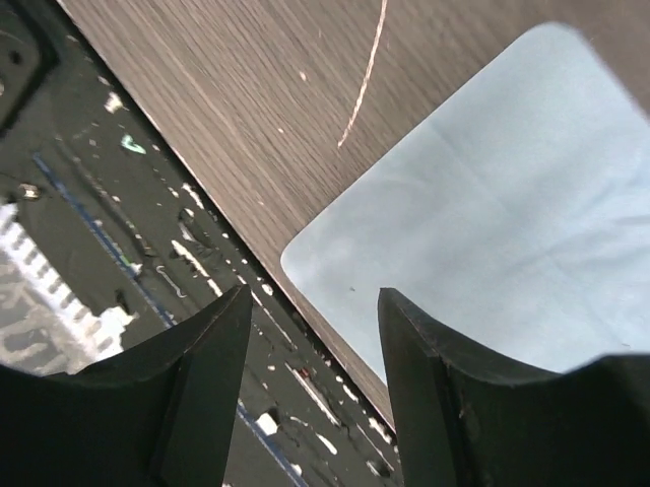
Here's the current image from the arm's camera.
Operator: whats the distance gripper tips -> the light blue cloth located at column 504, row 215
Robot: 78 mm.
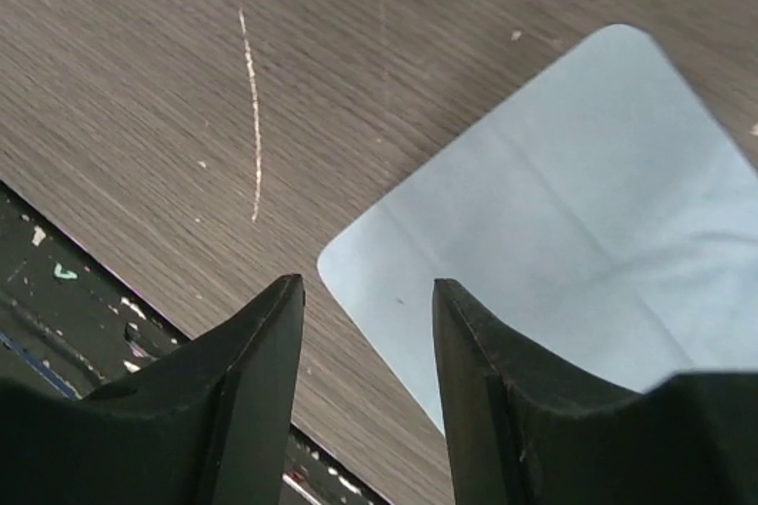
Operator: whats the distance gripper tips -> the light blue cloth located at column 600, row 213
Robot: 87 mm.
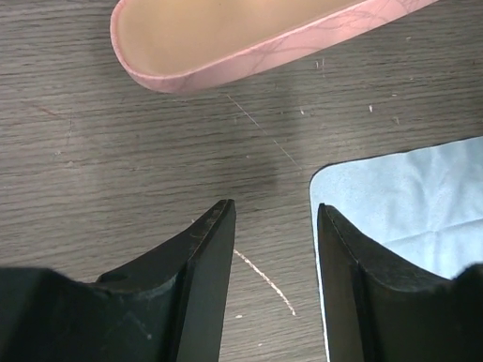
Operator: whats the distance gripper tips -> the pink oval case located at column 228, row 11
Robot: 78 mm.
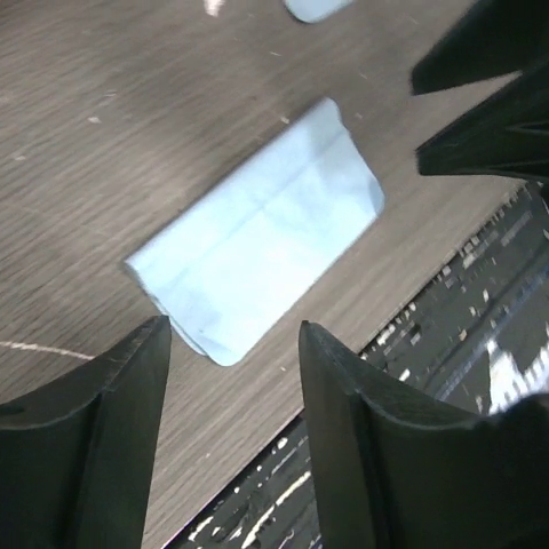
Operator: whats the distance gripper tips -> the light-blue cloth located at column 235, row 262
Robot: 72 mm.
